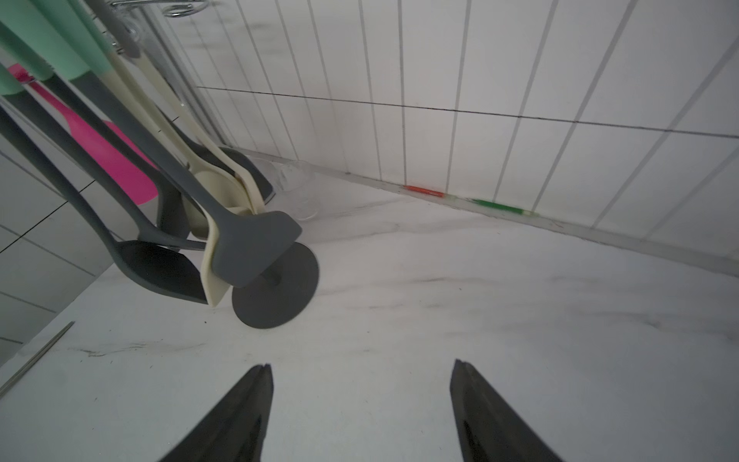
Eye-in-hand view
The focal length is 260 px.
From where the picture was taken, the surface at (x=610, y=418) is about twenty-five centimetres away.
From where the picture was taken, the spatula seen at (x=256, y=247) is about twenty-six centimetres away.
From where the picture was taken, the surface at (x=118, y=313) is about forty-three centimetres away.
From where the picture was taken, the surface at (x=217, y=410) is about seven centimetres away.
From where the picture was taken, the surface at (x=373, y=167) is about fifty centimetres away.
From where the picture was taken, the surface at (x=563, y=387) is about twenty-seven centimetres away.
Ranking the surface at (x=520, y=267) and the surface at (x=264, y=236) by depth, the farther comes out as the surface at (x=520, y=267).
